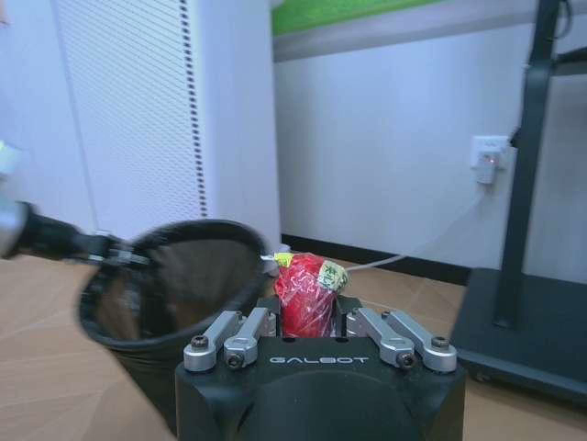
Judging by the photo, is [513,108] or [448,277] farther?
[448,277]

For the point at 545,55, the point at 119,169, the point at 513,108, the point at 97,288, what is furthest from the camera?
the point at 119,169

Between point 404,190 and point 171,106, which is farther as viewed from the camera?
point 404,190

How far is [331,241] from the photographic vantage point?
1.285 m

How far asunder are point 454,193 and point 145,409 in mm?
909

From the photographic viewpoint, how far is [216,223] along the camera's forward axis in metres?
0.519

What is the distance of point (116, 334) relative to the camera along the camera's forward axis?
410 millimetres

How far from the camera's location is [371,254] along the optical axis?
119.3 centimetres

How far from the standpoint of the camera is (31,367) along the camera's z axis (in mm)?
767

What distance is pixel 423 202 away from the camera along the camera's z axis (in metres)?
1.059

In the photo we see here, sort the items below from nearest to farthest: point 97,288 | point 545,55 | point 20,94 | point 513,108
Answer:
point 97,288, point 545,55, point 513,108, point 20,94

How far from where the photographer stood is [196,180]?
833mm

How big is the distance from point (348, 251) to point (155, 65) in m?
0.809

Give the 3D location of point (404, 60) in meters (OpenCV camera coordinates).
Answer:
(0.322, -0.452, 0.990)

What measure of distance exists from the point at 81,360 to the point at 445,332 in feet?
2.712

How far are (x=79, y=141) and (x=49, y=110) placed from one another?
0.629ft

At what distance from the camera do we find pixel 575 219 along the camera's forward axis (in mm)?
857

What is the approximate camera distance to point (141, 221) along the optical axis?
3.298 ft

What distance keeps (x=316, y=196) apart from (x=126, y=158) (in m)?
0.622

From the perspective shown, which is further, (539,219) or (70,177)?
(70,177)

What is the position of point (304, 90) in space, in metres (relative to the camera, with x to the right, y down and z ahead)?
(0.054, -0.440, 1.188)

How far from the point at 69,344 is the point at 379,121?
1.013m

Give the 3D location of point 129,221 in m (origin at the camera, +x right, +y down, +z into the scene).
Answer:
(-0.462, -0.004, 1.041)
